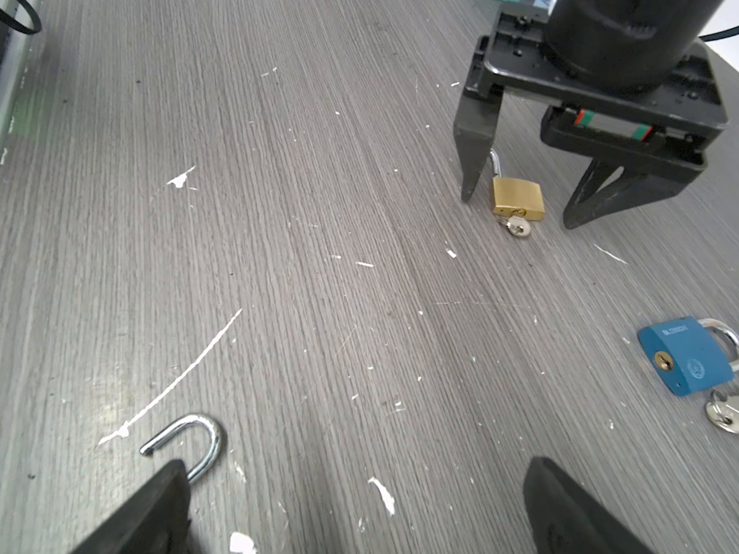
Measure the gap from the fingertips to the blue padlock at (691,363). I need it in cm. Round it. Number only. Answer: 22
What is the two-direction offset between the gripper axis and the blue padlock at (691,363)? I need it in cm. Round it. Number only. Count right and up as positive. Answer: 19, -5
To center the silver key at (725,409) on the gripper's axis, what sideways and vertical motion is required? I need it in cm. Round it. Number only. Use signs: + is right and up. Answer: 20, -7
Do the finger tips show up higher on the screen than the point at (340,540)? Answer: yes
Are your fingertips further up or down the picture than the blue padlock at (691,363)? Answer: down
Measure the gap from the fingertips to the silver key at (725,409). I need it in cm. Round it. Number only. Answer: 23
